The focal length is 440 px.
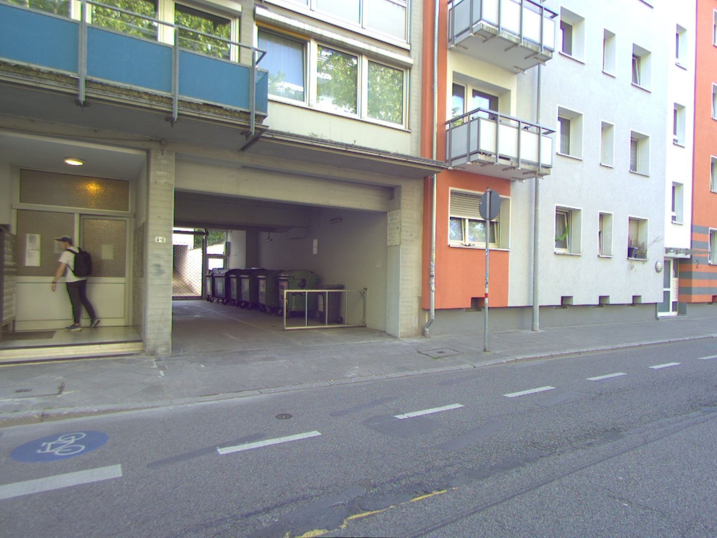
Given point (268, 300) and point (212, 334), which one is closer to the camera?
point (212, 334)

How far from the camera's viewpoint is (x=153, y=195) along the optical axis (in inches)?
291

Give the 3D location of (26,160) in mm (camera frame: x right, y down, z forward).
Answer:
(-6308, -1983, 8284)

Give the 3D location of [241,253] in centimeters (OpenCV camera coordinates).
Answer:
(-515, -63, 1924)

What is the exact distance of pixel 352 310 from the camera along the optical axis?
475 inches

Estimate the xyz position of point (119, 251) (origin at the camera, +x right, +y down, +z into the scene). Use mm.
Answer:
(-5106, -349, 9328)

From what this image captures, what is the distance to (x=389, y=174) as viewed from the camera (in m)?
9.97

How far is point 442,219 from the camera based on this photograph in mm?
10510

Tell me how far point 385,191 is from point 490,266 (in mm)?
3369

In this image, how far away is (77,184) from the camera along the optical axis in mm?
8958

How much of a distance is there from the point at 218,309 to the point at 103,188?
19.7ft

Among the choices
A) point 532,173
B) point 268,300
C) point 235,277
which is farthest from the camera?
point 235,277

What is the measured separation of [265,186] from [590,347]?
7.81m

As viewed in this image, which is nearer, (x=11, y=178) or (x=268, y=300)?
(x=11, y=178)

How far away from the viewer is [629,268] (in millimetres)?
14882

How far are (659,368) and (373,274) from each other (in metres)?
6.15

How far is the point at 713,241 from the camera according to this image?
60.4 ft

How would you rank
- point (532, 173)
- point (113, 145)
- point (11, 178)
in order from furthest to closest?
1. point (532, 173)
2. point (11, 178)
3. point (113, 145)

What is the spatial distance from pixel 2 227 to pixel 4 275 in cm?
94

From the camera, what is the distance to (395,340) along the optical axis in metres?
9.49

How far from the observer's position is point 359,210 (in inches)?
465

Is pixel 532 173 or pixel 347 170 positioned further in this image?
pixel 532 173

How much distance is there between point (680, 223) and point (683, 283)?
2170 mm
